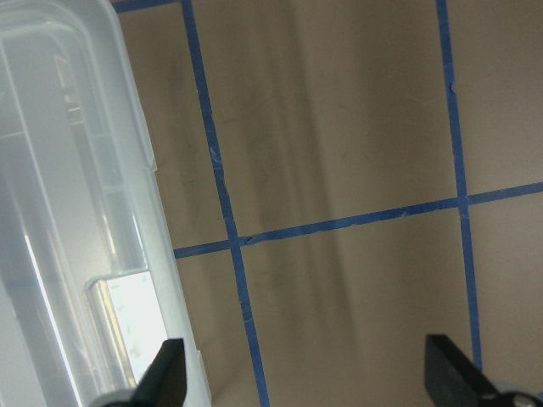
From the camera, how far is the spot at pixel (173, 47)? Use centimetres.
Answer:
36.7 centimetres
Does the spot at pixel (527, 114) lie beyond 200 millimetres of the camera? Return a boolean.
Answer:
true
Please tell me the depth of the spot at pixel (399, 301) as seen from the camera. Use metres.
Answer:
0.418 metres
